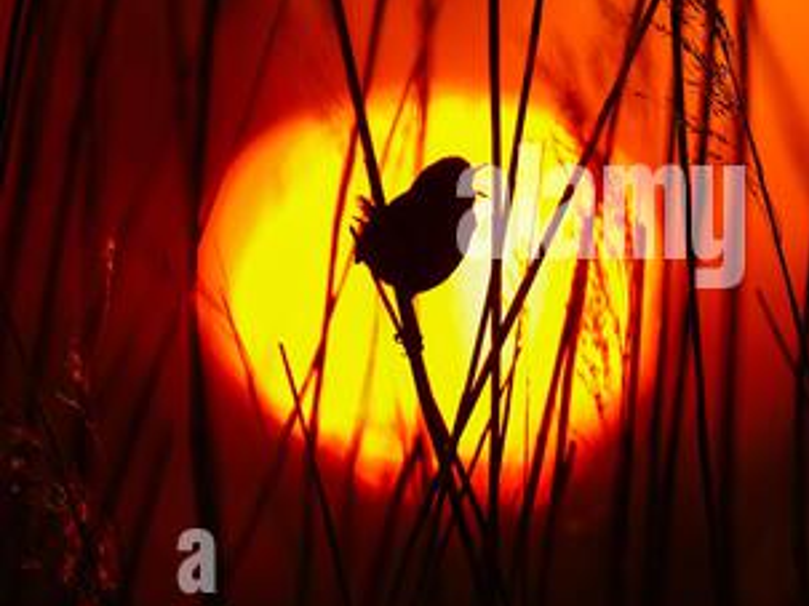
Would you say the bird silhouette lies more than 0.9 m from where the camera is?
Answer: Yes
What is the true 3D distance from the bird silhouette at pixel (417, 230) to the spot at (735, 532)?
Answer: Approximately 0.27 m
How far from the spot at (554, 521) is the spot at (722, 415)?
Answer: Approximately 0.13 m
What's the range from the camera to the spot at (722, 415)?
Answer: Approximately 1.28 m
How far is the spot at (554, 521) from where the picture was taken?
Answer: Approximately 1.24 m
